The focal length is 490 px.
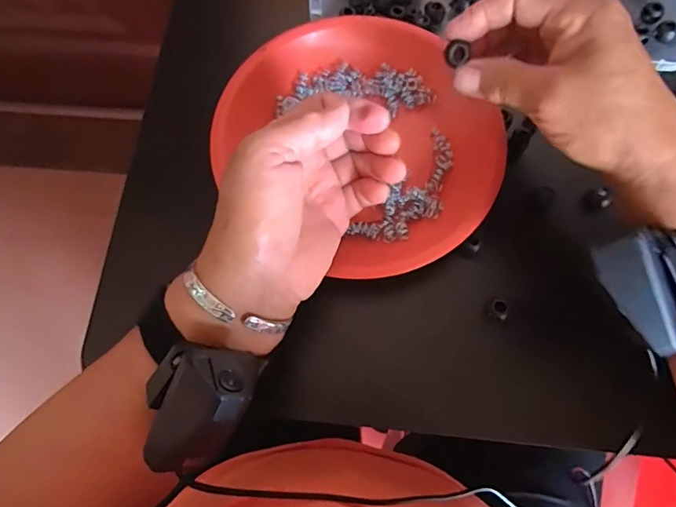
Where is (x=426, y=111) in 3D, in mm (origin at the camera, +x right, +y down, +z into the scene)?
(67, -106, 367)

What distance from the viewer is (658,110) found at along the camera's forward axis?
0.769ft

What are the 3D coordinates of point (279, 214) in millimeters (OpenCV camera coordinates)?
(-28, -19, 238)

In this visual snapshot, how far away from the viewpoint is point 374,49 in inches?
14.81

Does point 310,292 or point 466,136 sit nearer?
point 310,292

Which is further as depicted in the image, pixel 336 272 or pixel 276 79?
pixel 276 79

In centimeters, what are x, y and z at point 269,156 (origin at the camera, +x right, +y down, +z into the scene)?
(-3.2, -4.6, 23.7)

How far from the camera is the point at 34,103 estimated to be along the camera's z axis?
1.371m

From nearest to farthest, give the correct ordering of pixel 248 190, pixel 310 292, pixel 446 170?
pixel 248 190 < pixel 310 292 < pixel 446 170

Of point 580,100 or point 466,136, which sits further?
point 466,136

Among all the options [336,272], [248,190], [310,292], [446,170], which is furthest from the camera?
[446,170]

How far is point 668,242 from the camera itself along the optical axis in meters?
0.230

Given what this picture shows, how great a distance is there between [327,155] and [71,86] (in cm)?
133.0

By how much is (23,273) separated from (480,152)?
127.3 cm

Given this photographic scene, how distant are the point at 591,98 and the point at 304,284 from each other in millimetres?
171

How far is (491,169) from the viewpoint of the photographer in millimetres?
329

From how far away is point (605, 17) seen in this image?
23.5cm

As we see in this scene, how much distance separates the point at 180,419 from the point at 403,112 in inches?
10.41

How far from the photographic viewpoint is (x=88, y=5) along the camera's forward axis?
1018 millimetres

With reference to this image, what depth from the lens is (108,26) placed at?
3.576ft

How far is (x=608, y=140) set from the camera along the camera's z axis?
9.49 inches

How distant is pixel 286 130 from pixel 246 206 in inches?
1.71

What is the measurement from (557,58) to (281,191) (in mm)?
159
